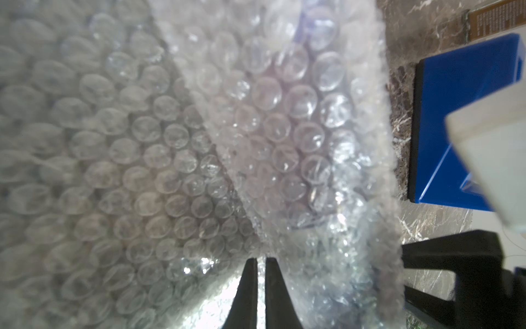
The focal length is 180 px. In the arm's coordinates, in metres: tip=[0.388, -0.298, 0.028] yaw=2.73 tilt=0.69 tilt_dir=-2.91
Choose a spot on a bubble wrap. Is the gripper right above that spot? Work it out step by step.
Bubble wrap: pixel (171, 143)
Spot straight below the gripper: (251, 259)
Error right in the picture ≈ -0.038 m
Error up in the picture ≈ 0.061 m
Picture right, in the arm's axes = (cos(yaw), sin(yaw)) = (cos(2.73), sin(2.73)) = (-0.916, 0.400)
Picture up, in the arm's axes = (-sin(yaw), cos(yaw)) = (-0.400, -0.916)
Move = error right · picture right + error up · picture up = -0.038 · (-0.916, 0.400) + 0.061 · (-0.400, -0.916) = (0.010, -0.071) m
Target = tip + move = (0.388, -0.298) + (0.010, -0.071) = (0.398, -0.369) m
Length of the move = √(0.010² + (-0.071)²) = 0.072 m
Lined up (within 0.02 m)? 0.072 ≥ 0.02, so no
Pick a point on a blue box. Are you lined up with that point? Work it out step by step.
Blue box: pixel (437, 118)
Spot straight below the gripper: (251, 259)
Error right in the picture ≈ 0.207 m
Error up in the picture ≈ 0.087 m
Picture right, in the arm's axes = (cos(yaw), sin(yaw)) = (cos(2.73), sin(2.73)) = (-0.916, 0.400)
Picture up, in the arm's axes = (-sin(yaw), cos(yaw)) = (-0.400, -0.916)
Move = error right · picture right + error up · picture up = 0.207 · (-0.916, 0.400) + 0.087 · (-0.400, -0.916) = (-0.224, 0.003) m
Target = tip + move = (0.388, -0.298) + (-0.224, 0.003) = (0.164, -0.295) m
Length of the move = √((-0.224)² + 0.003²) = 0.224 m
Lined up (within 0.02 m)? 0.224 ≥ 0.02, so no
